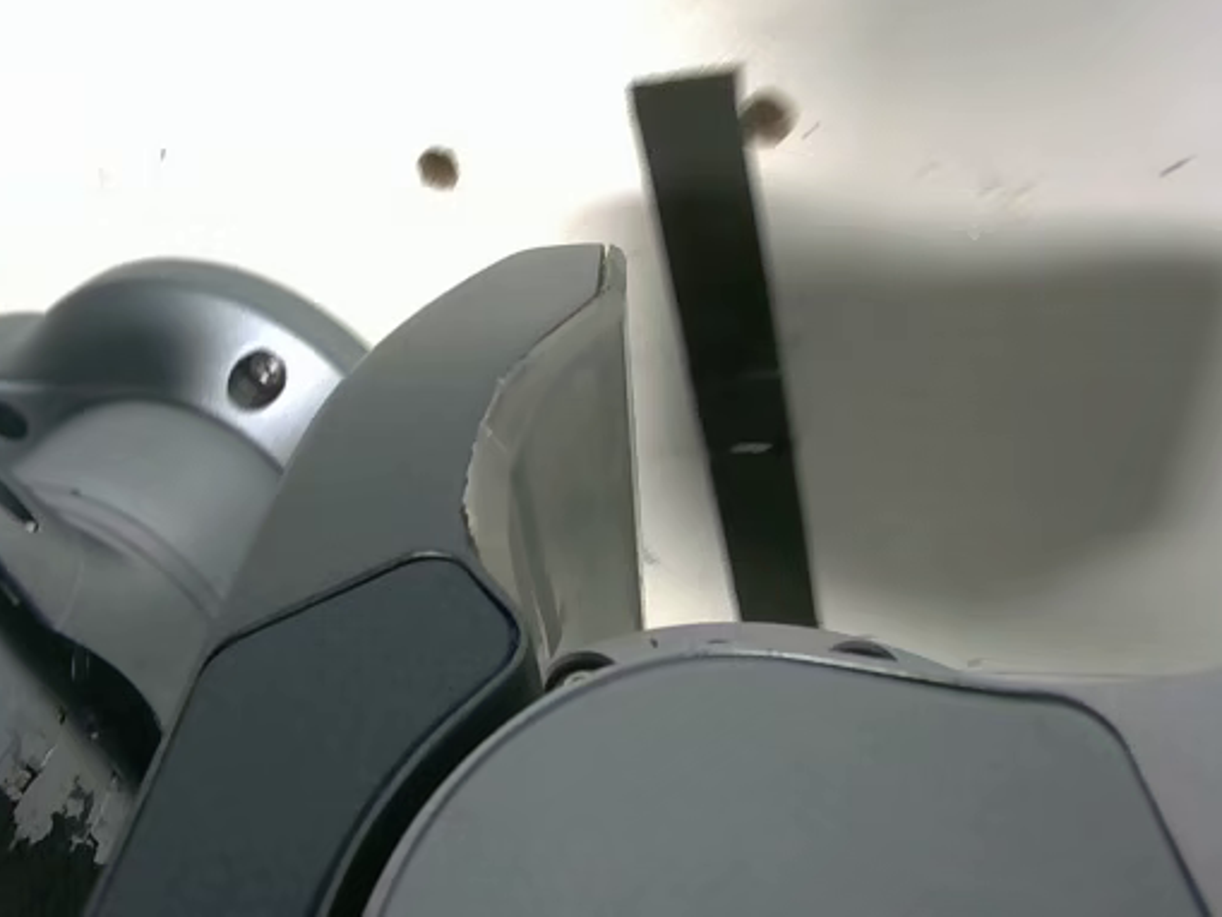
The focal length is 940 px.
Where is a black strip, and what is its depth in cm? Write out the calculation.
Position in the image: (721, 375)
Endpoints: (687, 359), (777, 345)
Apparent size = sqrt((777 - 687)^2 + (359 - 345)^2) = 91 px
True size: about 1.9 cm
Distance = focal length * true size / apparent size = 940 * 1.9 / 91 = 19.6 cm
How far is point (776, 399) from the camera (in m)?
0.195
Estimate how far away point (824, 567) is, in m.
0.216
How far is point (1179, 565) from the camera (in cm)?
19.6
